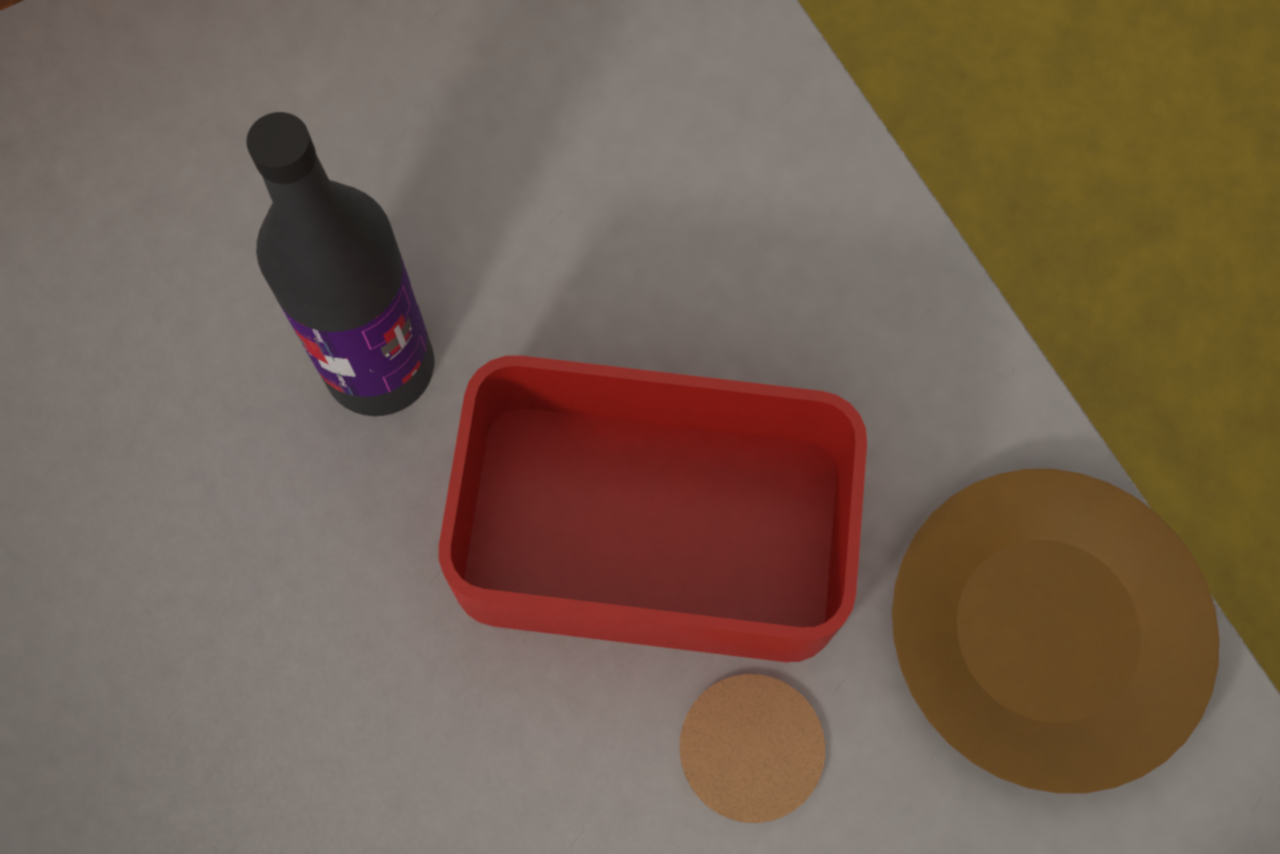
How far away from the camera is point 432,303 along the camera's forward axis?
0.982 metres

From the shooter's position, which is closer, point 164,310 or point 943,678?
point 943,678

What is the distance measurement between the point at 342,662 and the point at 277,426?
16.7cm

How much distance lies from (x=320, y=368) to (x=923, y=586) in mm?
407

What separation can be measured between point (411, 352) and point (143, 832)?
13.24 inches

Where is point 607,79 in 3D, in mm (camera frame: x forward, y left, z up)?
(1039, 24, 254)

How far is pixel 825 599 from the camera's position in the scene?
917 millimetres

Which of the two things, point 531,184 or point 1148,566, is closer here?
point 1148,566

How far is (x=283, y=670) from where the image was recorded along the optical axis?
0.901 metres

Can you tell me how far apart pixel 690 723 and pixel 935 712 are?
0.152 meters

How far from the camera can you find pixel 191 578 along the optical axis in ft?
3.014

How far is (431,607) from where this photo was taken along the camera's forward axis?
0.915 metres

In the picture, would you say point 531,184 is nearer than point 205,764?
No

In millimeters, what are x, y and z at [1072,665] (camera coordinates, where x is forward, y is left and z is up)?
(905, -275, -152)

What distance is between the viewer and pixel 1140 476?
66.16 inches

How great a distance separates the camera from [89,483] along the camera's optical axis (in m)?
0.938

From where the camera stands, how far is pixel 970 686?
897mm
